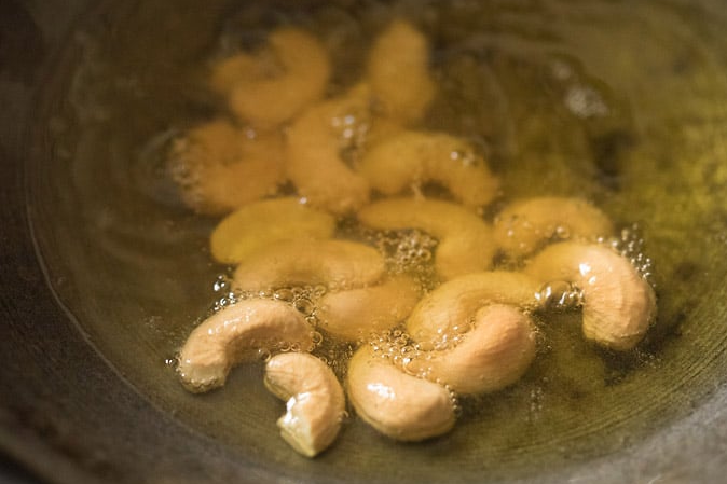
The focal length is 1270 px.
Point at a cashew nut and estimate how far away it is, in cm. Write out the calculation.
Position in the image: (310, 265)
Edges: (234, 272), (384, 261)
Size in pixels = sqrt((384 - 234)^2 + (272 - 261)^2) = 150 px
True size ≈ 2.6 cm
Distance from the camera = focal length * true size / size in pixels = 1270 * 2.6 / 150 = 22.0 cm
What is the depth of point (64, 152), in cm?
23.8
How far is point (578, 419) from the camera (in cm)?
21.0
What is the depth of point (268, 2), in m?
0.263
